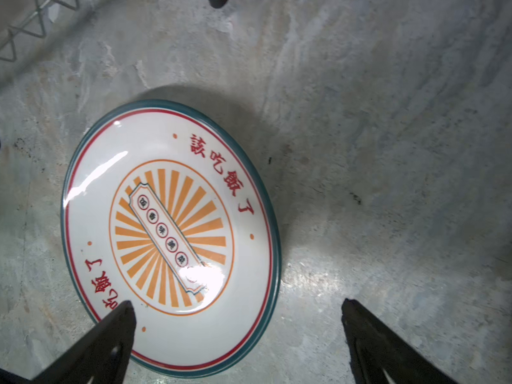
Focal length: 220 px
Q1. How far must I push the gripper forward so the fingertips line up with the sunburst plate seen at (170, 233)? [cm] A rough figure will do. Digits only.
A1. 9

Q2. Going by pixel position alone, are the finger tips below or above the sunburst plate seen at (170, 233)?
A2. below

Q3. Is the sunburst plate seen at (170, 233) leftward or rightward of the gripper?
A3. left

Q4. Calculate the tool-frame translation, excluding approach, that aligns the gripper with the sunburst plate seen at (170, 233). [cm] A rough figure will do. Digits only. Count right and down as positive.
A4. -5, 3

